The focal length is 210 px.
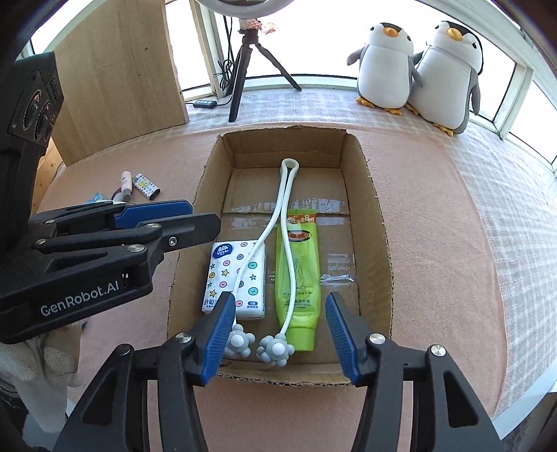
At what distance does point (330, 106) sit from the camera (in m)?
0.373

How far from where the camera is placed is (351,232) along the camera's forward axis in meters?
0.232

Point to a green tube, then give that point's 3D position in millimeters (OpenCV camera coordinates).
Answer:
[301, 275], at (20, 32, 197)

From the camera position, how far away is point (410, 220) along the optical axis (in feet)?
0.783

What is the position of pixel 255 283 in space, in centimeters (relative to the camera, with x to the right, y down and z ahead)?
(-2.1, 3.6, 18.1)

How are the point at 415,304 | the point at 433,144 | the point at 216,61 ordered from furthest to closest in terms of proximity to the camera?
1. the point at 216,61
2. the point at 433,144
3. the point at 415,304

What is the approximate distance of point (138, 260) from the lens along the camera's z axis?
0.211 ft

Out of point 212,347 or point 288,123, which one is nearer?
point 212,347

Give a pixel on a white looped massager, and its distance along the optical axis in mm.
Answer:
(283,223), 217 mm

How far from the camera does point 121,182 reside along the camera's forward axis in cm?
29.3

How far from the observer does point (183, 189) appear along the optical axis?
289mm

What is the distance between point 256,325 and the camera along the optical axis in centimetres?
19.4

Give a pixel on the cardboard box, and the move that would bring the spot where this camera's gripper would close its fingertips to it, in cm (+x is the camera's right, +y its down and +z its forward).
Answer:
[373, 195], offset (8.6, -7.9, 5.4)

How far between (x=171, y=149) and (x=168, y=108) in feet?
0.385

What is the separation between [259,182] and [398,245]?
0.192 m

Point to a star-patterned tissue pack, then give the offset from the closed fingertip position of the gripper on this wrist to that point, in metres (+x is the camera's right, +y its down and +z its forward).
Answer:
(223, 271), offset (-0.052, -0.009, 0.058)

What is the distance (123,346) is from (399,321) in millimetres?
228

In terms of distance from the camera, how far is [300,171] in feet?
0.908

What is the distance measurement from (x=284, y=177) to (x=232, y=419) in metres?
0.274

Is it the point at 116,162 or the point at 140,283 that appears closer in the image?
the point at 140,283

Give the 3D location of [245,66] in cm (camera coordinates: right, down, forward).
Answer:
(-6.4, -32.5, 29.7)
